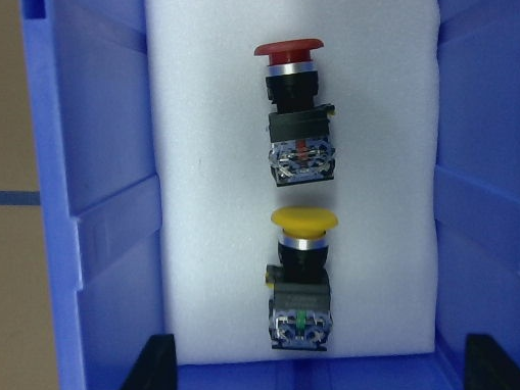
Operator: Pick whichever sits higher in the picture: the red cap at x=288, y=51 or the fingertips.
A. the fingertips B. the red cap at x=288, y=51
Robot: B
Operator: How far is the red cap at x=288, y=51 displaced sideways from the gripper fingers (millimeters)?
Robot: 13 millimeters to the left
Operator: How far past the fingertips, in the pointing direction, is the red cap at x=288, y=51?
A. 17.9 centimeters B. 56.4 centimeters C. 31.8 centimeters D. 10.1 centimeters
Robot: D
